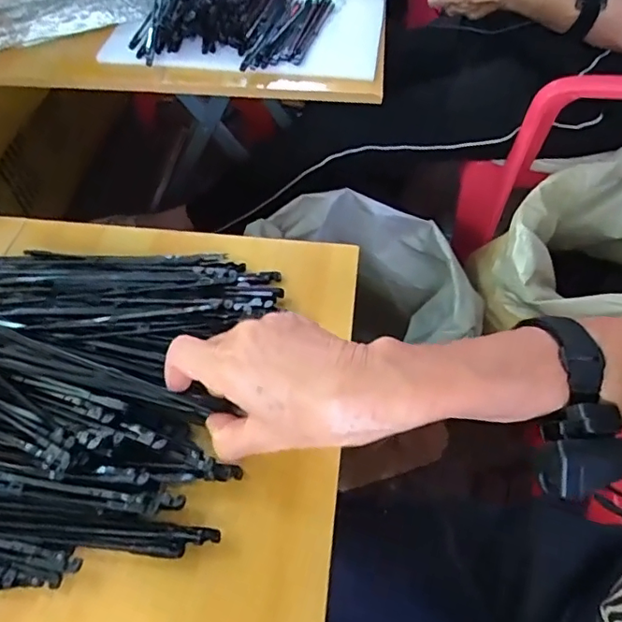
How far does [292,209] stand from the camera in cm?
78.0

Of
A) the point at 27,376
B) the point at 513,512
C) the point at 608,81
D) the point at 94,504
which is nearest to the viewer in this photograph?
the point at 94,504

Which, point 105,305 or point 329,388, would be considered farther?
point 105,305

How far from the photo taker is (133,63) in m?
0.68

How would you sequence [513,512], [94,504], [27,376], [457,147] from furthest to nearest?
[457,147]
[513,512]
[27,376]
[94,504]

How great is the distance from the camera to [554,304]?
611 millimetres

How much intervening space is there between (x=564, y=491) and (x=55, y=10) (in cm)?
82.9

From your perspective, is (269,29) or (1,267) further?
(269,29)

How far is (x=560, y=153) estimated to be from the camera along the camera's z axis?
784 millimetres

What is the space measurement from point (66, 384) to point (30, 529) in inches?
3.42

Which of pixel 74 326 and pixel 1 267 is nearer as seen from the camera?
pixel 74 326

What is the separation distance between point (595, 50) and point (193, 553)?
74.3 cm

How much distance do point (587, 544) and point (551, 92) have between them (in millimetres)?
541

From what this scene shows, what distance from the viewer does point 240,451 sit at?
0.31m

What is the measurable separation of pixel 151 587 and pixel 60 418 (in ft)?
0.38

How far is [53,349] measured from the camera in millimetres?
382

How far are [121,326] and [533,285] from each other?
46.2 centimetres

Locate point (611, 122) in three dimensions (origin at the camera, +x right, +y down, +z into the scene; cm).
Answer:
(42.2, -26.6, 72.7)

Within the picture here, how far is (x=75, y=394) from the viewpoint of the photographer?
1.192ft

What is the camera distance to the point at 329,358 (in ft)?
0.96

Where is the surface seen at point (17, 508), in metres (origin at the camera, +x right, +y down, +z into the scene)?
(-0.170, 0.113, 0.331)

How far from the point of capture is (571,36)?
2.207ft

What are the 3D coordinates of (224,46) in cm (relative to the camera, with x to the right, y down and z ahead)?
(-11.4, -35.2, 69.4)
